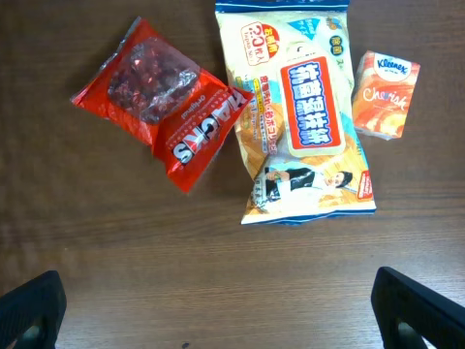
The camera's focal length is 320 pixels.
Width-wise, the orange tissue pack comes in at 54 mm.
The camera is separated from the red candy bag at [164, 105] by 303 mm.
Taking depth into account, the orange tissue pack at [386, 95] and the snack bag at [303, 111] are 84 mm apart.
The estimated depth of the snack bag at [303, 111] from the camera is 291 mm.
